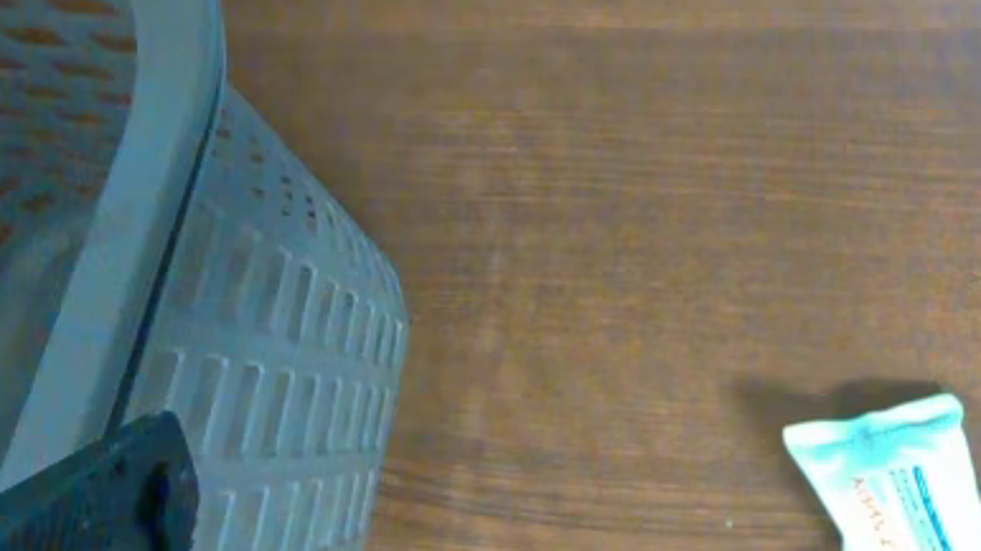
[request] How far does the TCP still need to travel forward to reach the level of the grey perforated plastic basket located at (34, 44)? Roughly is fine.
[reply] About 20 centimetres
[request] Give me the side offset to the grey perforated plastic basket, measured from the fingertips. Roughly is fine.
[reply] Left 20 centimetres
